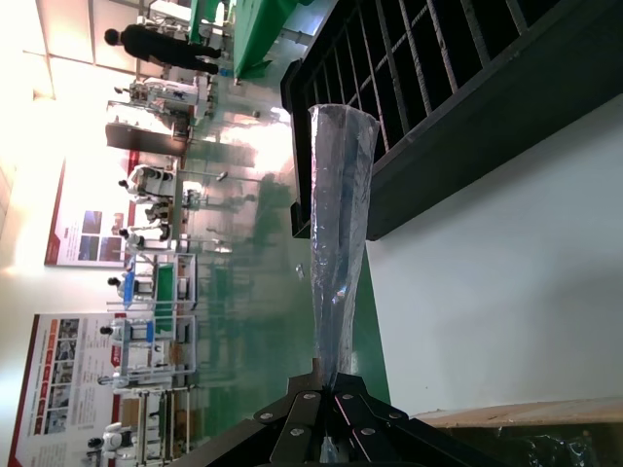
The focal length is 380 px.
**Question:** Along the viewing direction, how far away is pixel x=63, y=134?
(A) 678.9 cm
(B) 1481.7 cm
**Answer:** A

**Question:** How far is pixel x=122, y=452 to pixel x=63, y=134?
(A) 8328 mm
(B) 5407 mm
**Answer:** B

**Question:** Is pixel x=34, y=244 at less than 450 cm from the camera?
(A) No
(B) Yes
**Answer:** A

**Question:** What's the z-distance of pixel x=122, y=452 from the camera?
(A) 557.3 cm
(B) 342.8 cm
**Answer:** A

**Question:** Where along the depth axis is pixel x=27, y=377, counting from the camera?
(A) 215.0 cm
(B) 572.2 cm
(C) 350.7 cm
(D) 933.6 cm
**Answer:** B

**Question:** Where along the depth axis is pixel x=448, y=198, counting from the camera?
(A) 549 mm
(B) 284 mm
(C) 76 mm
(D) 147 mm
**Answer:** A

